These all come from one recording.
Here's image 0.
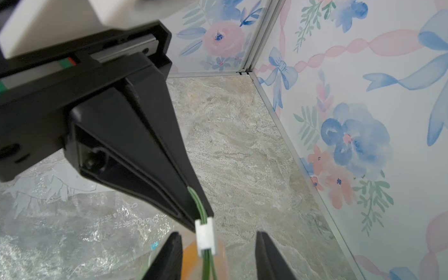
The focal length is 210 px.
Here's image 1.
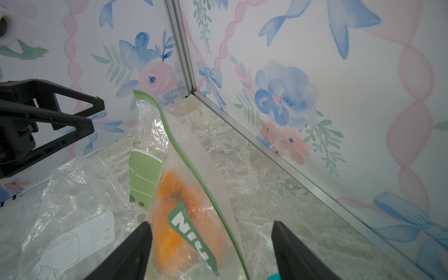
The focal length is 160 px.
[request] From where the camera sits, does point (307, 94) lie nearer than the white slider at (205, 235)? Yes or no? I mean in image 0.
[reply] No
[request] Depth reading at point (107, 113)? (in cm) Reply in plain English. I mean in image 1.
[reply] The camera is 53.3 centimetres from point (107, 113).
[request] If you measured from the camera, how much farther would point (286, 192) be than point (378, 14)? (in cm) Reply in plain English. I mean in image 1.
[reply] Roughly 18.6 centimetres farther from the camera.
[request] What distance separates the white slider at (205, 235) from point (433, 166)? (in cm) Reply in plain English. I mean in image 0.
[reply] Roughly 43.5 centimetres in a straight line.
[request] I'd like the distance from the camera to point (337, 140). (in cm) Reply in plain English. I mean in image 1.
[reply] It's about 29.0 centimetres away.
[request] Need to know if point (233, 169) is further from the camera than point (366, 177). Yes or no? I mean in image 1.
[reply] Yes
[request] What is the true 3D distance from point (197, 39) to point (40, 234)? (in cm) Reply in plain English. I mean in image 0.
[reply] About 54.4 centimetres, straight-line.
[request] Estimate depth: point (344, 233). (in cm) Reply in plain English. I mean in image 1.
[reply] 30.8 centimetres, roughly.
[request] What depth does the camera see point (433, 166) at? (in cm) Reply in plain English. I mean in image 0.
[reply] Its depth is about 35.6 centimetres.
